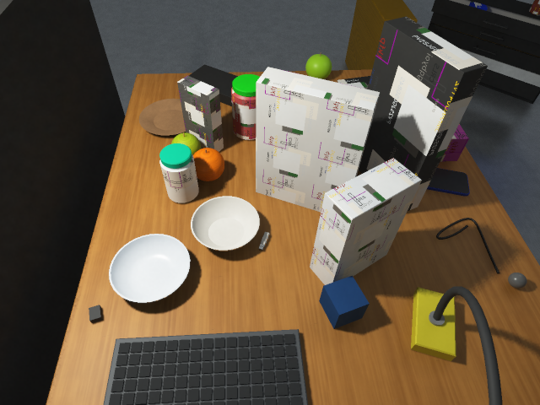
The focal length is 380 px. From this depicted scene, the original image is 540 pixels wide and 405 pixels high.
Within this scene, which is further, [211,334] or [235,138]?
[235,138]

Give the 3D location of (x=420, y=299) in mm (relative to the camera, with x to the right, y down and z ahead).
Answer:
(262, 168, 674)

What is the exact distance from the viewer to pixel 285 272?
729mm

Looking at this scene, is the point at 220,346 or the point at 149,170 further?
the point at 149,170

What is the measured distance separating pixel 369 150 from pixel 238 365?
20.60 inches

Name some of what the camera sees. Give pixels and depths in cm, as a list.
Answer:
- jar (179, 172): 75.9 cm
- block (95, 314): 65.1 cm
- box (308, 135): 69.3 cm

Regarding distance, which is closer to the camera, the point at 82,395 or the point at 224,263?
the point at 82,395

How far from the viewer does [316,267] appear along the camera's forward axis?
71.0cm

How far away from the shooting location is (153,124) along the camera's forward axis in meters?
1.001

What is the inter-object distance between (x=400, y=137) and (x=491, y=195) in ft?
0.986

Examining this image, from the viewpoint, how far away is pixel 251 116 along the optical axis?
3.016 feet

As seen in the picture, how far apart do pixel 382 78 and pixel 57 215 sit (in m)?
0.709

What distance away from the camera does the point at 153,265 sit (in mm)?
726

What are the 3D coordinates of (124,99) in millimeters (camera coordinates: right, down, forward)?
(-839, -596, 2201)

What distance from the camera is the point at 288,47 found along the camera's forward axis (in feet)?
8.698

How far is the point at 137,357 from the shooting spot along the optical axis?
0.601 meters

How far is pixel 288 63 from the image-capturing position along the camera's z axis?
2511 millimetres

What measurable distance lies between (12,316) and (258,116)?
53.4 centimetres
